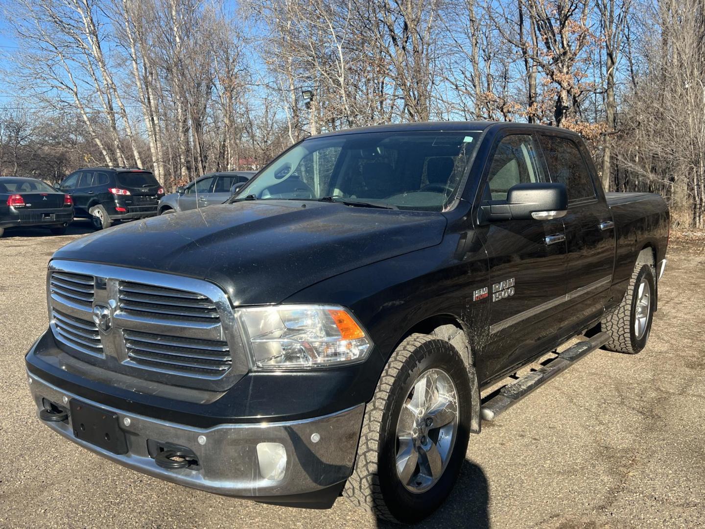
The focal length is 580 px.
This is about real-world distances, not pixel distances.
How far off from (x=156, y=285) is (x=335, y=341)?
738mm

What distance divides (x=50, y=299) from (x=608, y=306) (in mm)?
4028

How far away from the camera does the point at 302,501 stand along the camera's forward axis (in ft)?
7.41

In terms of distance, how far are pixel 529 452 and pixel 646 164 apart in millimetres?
13824

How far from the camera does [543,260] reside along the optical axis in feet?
11.7

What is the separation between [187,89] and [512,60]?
12132 mm

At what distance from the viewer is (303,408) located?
83.5 inches

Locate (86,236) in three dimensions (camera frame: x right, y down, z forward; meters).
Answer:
(-1.36, -0.14, 2.99)

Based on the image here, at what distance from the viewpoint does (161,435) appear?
2.23 m

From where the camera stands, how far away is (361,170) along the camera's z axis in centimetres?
370

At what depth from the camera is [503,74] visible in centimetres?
2016

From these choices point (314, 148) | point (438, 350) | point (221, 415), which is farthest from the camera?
point (314, 148)

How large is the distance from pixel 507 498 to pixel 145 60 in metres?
25.0

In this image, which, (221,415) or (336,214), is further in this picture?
(336,214)

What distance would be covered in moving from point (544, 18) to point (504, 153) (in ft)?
45.6

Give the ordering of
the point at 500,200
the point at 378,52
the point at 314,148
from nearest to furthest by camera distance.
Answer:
the point at 500,200 < the point at 314,148 < the point at 378,52

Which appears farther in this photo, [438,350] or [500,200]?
[500,200]

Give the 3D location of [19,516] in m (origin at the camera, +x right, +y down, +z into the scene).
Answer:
(-1.56, 1.18, 2.74)

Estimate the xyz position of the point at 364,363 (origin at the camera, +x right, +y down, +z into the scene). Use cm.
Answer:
(5, 39, 229)

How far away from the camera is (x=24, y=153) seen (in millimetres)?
32906

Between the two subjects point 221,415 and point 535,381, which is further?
point 535,381

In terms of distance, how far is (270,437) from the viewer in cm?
211

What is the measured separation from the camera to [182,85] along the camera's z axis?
22609mm
